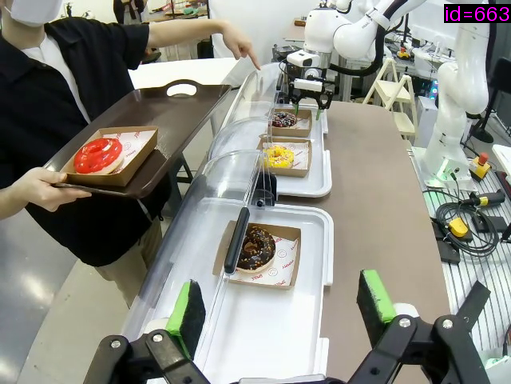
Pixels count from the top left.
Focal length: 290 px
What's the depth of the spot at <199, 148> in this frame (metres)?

2.371

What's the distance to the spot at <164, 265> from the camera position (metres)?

0.509

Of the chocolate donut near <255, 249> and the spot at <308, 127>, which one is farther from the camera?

spot at <308, 127>

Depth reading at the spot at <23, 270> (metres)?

1.513

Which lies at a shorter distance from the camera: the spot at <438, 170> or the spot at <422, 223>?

spot at <422, 223>

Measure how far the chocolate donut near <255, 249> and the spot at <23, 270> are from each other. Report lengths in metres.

1.943

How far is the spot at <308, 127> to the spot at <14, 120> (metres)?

0.787

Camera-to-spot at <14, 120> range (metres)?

0.385

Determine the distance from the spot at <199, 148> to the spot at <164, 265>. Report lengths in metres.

1.955

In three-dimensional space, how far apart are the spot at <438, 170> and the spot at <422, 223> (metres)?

0.413

